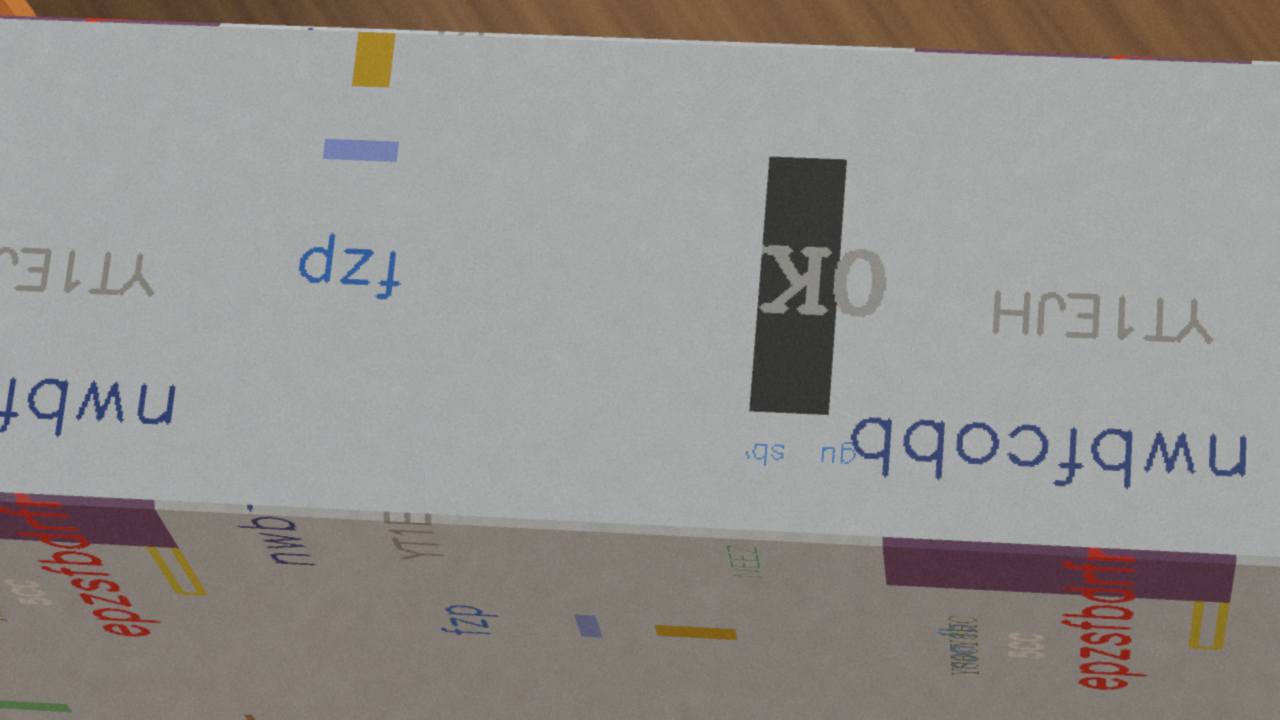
**Question:** What is the distance between the camera and the spot at (3, 25) (millimeters)? Return JSON.
**Answer:** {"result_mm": 447}

**Question:** What distance is there between the spot at (577, 179) and the spot at (757, 271) (millimeters)? Return JSON.
**Answer:** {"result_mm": 23}

**Question:** How far back from the lens is the spot at (577, 179) (millimeters)? Return JSON.
**Answer:** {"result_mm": 433}

**Question:** what depth is the spot at (542, 29) at
Report lengths in millimeters. Return JSON.
**Answer:** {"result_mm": 751}

**Question:** From the camera, how far is the spot at (35, 352) (millimeters)? Return JSON.
**Answer:** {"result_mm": 432}

**Question:** Check whether the distance from the camera to the spot at (464, 66) exceeds 250 millimeters. Return JSON.
**Answer:** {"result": true}

